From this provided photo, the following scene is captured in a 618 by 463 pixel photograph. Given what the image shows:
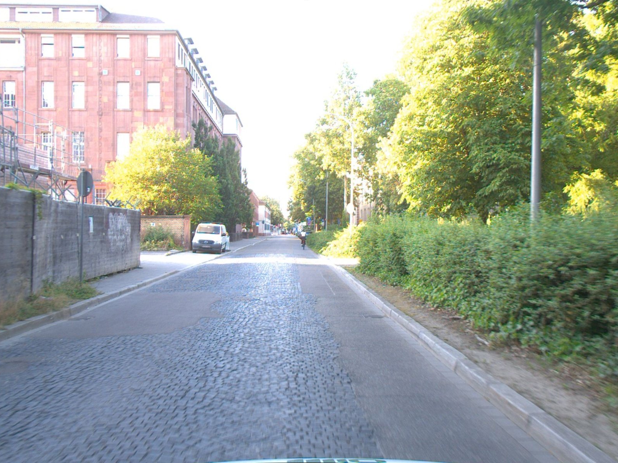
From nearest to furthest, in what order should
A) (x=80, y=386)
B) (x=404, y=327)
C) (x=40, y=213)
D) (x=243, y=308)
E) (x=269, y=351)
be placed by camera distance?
(x=80, y=386), (x=269, y=351), (x=404, y=327), (x=40, y=213), (x=243, y=308)

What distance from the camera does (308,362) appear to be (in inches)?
309

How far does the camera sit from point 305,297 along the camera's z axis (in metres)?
15.6

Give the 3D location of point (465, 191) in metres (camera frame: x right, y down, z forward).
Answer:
(6.53, -1.60, 26.04)

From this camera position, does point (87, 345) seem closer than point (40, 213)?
Yes

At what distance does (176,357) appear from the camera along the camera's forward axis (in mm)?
8029

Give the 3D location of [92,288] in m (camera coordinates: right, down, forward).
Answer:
(-6.17, 1.54, 17.70)

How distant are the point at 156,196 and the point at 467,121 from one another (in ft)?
80.6

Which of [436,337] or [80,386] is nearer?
[80,386]

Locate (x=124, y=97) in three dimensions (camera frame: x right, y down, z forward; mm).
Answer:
(-16176, -11242, 54488)

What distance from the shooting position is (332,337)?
9759 millimetres

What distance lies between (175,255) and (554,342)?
32.6 m

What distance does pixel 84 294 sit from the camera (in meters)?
14.4

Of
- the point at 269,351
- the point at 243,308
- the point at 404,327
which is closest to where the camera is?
the point at 269,351

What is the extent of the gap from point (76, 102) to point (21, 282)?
5403 cm

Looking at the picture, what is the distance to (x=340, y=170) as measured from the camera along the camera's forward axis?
52370mm

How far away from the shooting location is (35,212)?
39.3 feet

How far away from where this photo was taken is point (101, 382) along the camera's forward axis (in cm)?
670

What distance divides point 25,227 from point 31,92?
4755 centimetres

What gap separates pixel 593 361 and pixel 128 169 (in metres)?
41.3

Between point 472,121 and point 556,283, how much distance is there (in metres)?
17.2

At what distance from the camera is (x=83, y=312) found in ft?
42.1

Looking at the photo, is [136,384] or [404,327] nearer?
[136,384]
